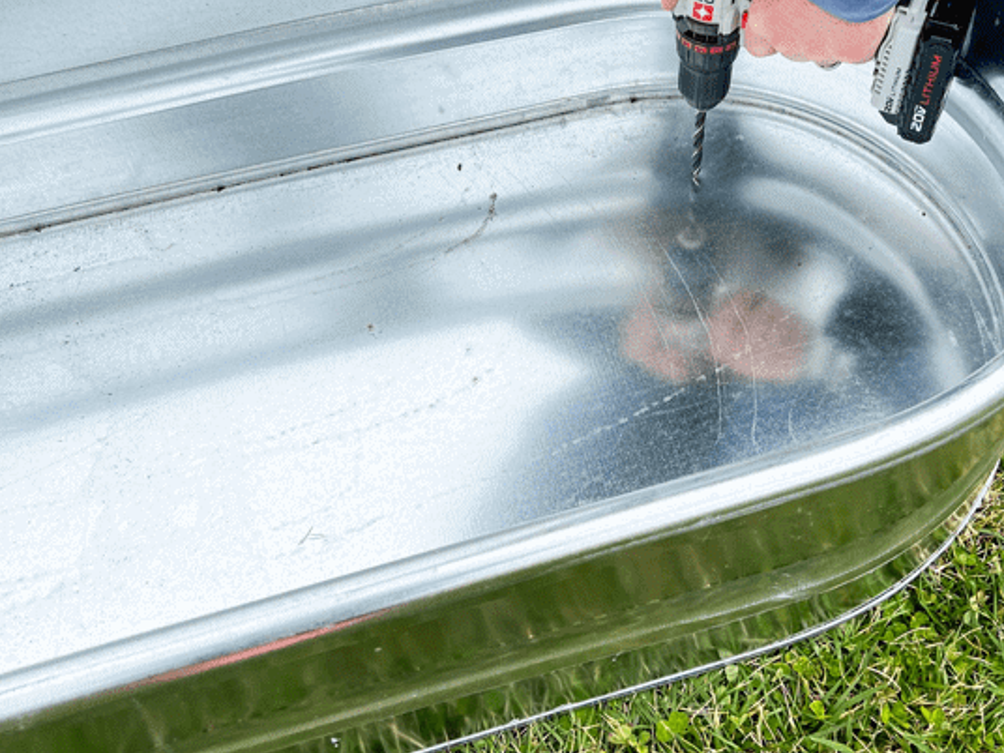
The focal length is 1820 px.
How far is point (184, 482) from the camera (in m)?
1.255
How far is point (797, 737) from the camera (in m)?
1.160
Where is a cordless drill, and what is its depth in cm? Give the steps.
Position in the image: (898, 55)
Edges: (677, 25), (961, 51)
Span in the image = √((961 − 677)² + (51 − 25)²) = 285 px
True span ≈ 18.3 cm
Depth = focal length × true span / span in the image = 1820 × 18.3 / 285 = 116.9 cm
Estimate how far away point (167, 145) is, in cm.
134.1
